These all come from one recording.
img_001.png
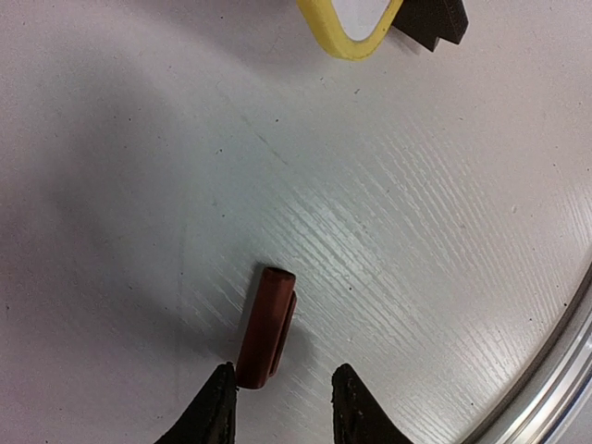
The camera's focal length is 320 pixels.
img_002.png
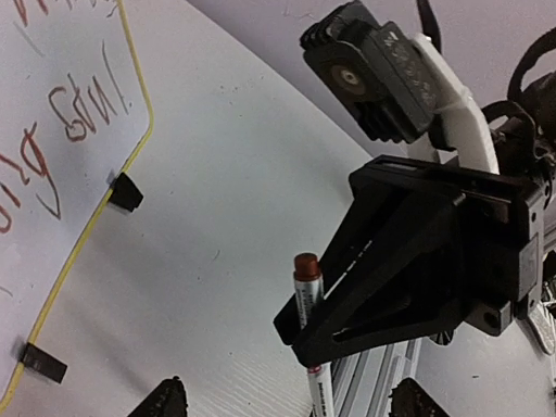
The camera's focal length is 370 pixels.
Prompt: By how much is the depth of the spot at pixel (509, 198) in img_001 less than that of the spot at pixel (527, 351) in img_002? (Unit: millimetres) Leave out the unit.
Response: 417

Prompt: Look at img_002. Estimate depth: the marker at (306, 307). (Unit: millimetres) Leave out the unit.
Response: 138

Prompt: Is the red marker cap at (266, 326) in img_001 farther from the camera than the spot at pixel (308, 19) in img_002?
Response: no

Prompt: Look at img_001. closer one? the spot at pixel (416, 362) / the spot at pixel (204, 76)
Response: spot at pixel (204, 76)

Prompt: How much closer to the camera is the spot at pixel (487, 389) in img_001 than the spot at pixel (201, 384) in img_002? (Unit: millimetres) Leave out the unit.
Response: 123

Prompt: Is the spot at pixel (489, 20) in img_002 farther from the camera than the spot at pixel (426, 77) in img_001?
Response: yes

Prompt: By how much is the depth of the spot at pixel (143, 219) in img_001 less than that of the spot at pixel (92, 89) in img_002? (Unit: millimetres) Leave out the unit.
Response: 147

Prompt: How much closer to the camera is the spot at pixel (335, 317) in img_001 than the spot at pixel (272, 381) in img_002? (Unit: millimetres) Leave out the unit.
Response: 174

